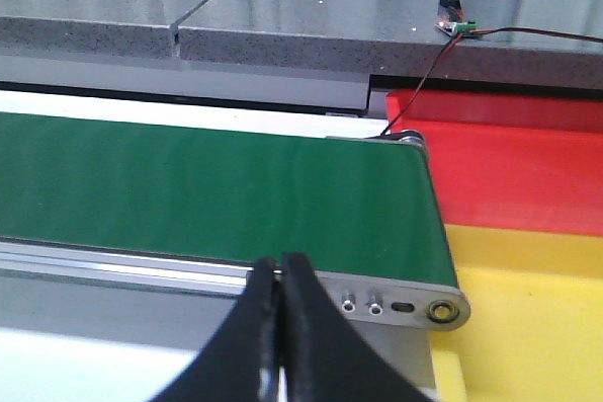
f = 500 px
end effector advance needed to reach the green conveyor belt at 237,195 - 7.6 inches
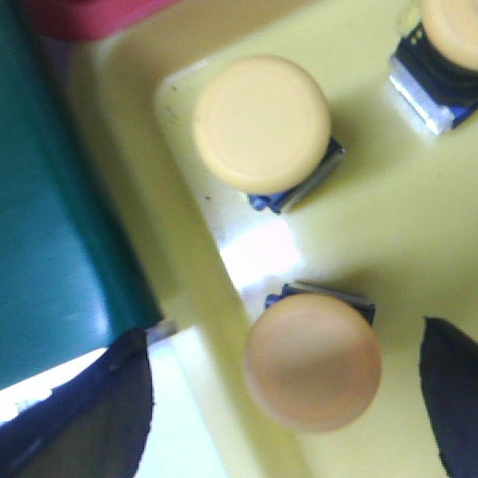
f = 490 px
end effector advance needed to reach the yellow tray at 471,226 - 3.8 inches
